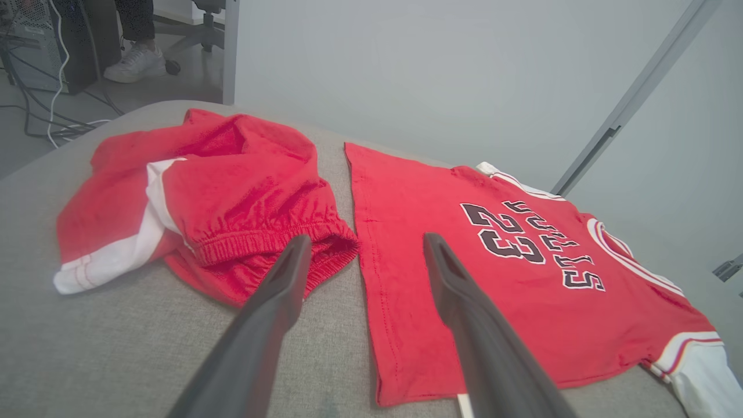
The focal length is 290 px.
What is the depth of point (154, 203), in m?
0.181
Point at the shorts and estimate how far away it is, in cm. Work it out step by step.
Location: (233, 197)
Edge pixels: (72, 197), (339, 217)
Size in the image = √((339 - 72)² + (217 - 197)²) = 268 px
Physical size ≈ 18.8 cm
Distance from the camera = focal length × physical size / size in the image = 290 × 18.8 / 268 = 20.3 cm
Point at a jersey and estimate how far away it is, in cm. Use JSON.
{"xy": [500, 262], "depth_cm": 28.6}
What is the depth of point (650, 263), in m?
0.408
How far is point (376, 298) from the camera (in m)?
0.209
